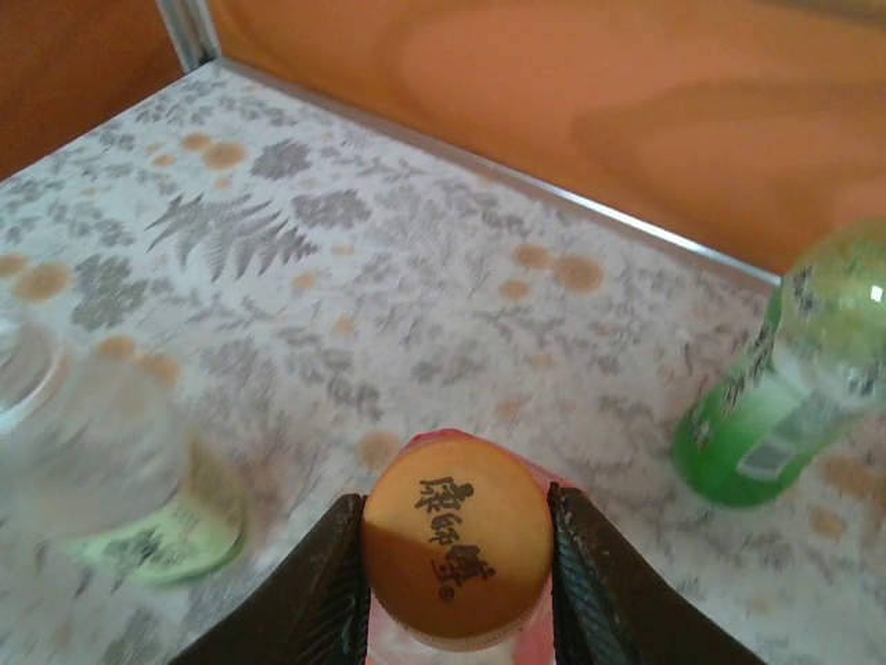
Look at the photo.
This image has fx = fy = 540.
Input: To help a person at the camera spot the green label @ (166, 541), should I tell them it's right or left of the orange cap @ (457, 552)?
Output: left
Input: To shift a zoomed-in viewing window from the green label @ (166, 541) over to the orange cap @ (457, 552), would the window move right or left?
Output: right
